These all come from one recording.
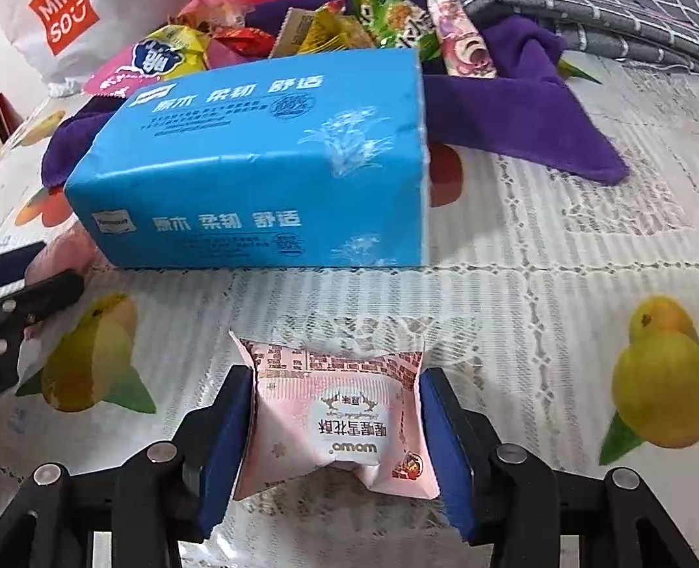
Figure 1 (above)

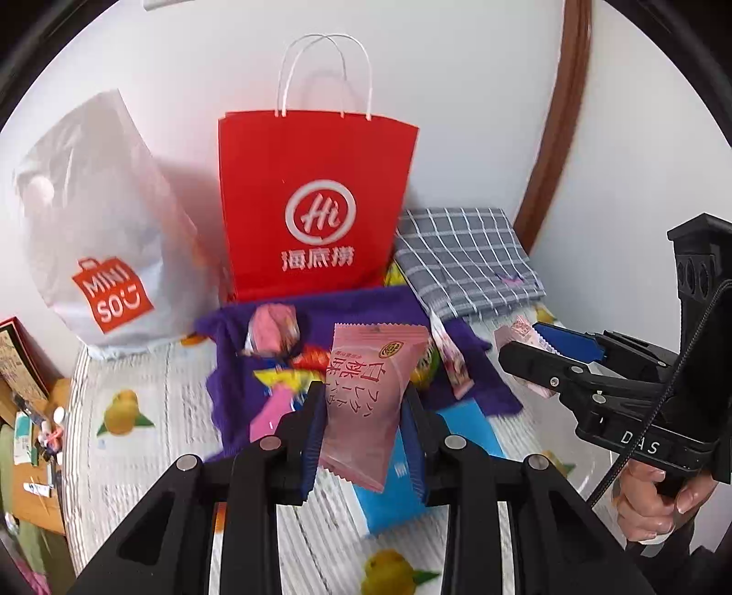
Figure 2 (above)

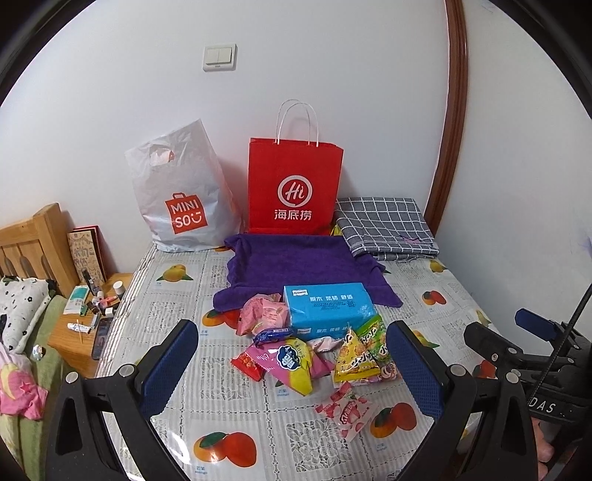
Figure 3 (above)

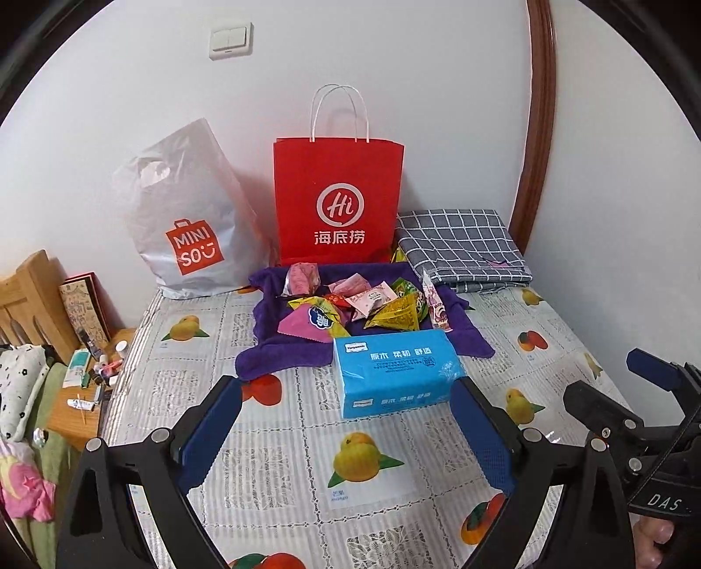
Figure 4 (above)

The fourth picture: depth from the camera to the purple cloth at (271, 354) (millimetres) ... 346
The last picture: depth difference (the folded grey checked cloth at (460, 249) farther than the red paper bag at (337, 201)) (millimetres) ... 119
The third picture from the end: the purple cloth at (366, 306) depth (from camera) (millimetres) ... 418
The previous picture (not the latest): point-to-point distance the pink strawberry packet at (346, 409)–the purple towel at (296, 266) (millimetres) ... 352
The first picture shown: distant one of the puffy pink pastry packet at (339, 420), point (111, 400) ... point (111, 400)
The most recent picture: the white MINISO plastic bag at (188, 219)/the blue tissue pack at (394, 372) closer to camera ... blue tissue pack
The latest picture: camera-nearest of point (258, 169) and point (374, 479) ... point (374, 479)
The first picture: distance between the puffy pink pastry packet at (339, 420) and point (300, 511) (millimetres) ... 37
